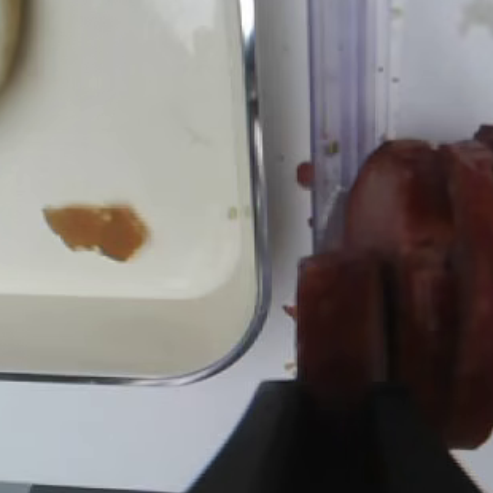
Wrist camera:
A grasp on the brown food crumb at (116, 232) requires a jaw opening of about 1.2 centimeters.
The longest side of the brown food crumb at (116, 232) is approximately 2.4 centimeters.
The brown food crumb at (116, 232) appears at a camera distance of 19.8 centimeters.
